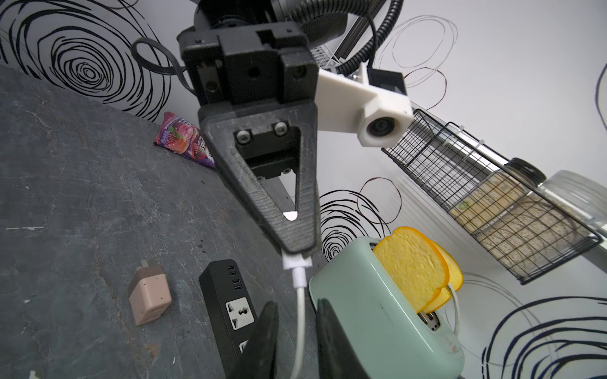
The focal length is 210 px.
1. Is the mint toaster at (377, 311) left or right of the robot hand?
right
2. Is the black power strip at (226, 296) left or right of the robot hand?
left
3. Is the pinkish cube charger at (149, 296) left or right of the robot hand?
left
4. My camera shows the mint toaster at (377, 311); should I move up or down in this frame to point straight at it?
down
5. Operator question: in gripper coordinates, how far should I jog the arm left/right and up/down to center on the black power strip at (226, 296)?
0.099 m to the left; 0.166 m down
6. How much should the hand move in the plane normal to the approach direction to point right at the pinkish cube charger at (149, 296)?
0.160 m to the left; 0.109 m down
